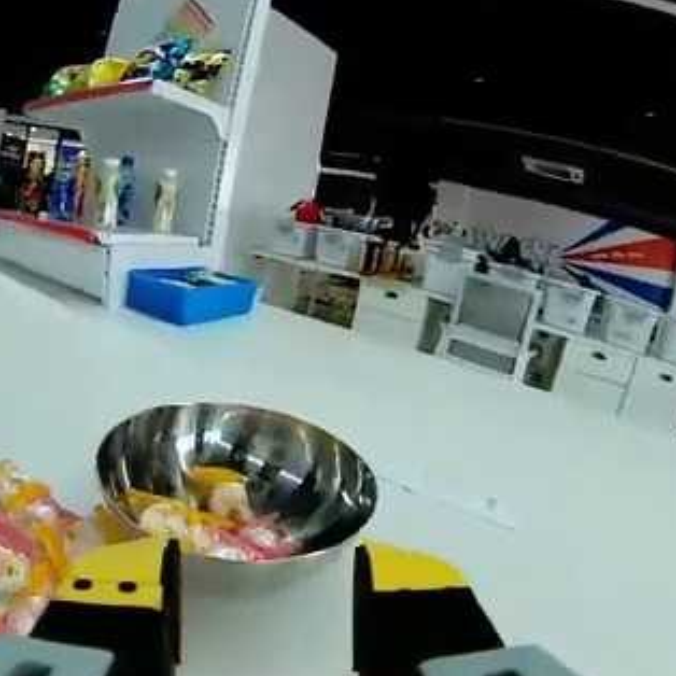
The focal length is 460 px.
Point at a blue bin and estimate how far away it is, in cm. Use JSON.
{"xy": [188, 296], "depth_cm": 94.5}
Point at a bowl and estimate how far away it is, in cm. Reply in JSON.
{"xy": [240, 479], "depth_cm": 36.7}
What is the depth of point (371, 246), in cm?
262.1
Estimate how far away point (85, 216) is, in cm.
116.2
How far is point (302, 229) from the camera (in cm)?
279.7
